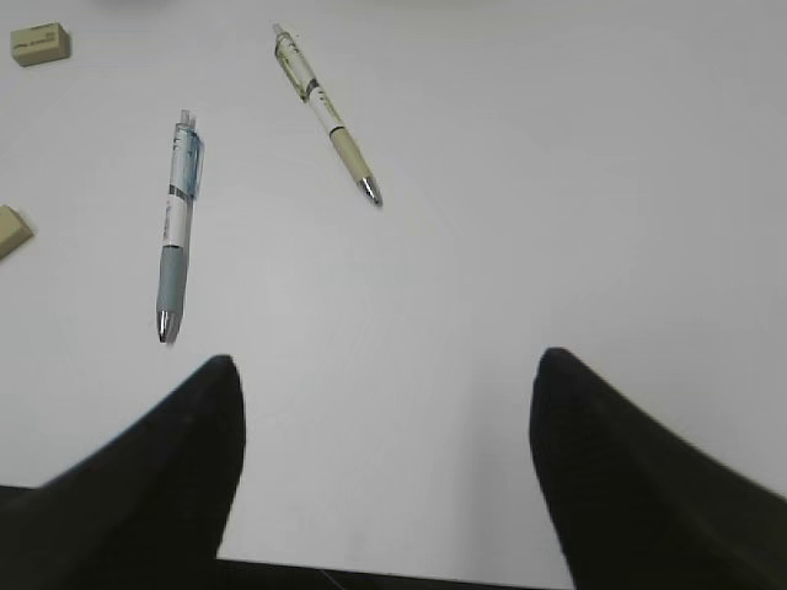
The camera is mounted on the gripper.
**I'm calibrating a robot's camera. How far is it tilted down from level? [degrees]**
72 deg

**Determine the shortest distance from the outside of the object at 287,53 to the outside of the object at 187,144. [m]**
0.064m

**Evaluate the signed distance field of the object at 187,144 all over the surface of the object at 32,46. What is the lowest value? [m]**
0.095m

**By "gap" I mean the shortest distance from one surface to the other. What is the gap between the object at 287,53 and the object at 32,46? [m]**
0.137m

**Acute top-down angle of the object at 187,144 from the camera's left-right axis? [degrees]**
89 deg

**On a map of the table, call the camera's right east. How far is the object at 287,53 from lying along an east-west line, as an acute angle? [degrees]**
61 deg

